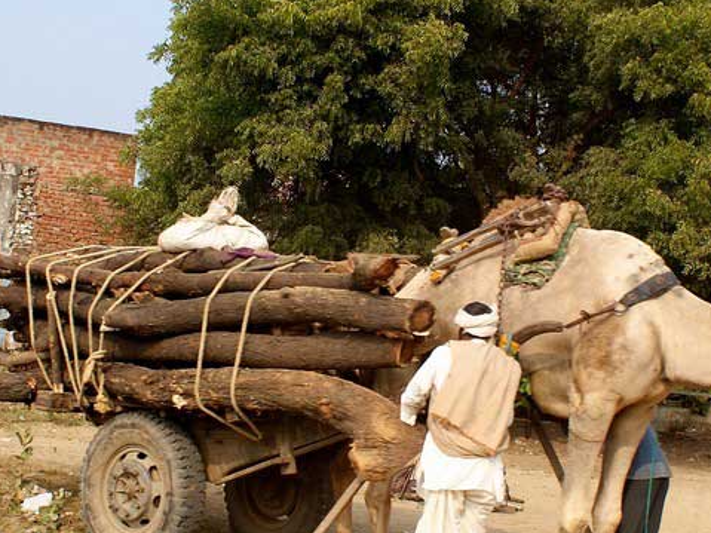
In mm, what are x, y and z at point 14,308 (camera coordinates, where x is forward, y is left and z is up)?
(8084, 2350, -287)

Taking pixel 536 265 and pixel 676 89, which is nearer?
pixel 536 265

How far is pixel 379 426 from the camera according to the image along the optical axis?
6.11 meters

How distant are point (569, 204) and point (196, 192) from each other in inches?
358

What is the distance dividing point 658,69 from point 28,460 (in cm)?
865

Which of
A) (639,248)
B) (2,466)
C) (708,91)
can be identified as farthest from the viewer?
(708,91)

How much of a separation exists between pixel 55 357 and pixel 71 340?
20cm

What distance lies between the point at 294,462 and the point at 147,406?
977 millimetres

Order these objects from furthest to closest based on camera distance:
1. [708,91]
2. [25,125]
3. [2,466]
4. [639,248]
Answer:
[25,125] → [708,91] → [2,466] → [639,248]

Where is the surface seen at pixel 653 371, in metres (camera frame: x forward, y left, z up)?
(6.34, -1.63, -0.57)

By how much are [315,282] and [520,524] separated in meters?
4.48

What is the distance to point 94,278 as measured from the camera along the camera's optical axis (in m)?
7.48

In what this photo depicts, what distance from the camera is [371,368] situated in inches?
267

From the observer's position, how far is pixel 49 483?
30.9 feet

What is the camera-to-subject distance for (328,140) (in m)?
14.1

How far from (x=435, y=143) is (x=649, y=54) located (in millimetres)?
2916

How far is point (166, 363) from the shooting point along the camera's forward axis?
7428mm

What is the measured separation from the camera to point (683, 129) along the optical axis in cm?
1480

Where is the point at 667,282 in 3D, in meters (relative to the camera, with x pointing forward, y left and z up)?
(6.47, -1.74, -0.09)

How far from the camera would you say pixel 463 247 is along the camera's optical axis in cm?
711

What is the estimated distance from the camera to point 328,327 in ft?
22.4

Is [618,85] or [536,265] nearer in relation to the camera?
[536,265]

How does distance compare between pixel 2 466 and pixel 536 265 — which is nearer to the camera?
pixel 536 265
